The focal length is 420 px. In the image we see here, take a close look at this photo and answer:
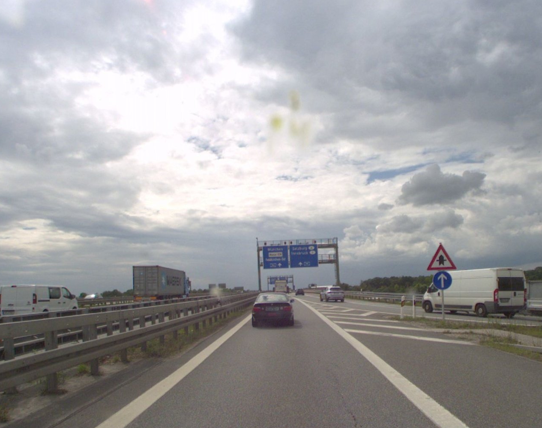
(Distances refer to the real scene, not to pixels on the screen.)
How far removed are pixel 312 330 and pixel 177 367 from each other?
23.4 feet

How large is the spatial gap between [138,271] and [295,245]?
4132 centimetres

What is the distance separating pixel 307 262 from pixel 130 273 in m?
42.3

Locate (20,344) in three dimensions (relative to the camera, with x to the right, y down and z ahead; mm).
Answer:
(-4113, 2118, 6691)

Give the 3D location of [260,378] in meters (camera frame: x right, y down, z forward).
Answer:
(-0.18, 2.76, 6.75)

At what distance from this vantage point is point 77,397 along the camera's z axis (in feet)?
19.2

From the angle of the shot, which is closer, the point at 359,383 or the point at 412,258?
the point at 359,383

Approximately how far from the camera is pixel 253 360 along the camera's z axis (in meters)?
8.60

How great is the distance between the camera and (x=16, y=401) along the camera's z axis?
222 inches

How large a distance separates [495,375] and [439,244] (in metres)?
10.4

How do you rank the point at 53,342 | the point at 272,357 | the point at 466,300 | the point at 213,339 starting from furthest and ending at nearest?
the point at 466,300 → the point at 213,339 → the point at 272,357 → the point at 53,342

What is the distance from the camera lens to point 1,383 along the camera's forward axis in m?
4.45

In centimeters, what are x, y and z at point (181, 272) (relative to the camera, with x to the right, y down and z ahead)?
(-1092, 716, 5074)

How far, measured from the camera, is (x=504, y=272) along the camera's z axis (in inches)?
744

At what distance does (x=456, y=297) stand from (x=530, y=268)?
3641 mm

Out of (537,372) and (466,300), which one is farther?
(466,300)

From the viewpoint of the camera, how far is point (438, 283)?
15.9 meters

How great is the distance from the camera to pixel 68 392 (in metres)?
6.17

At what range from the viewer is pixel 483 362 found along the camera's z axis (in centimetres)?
742

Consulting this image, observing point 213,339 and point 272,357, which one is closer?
point 272,357

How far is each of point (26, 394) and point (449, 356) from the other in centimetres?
775

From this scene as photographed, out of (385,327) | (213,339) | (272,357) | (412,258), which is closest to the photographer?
(272,357)

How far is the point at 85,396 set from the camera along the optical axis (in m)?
5.90
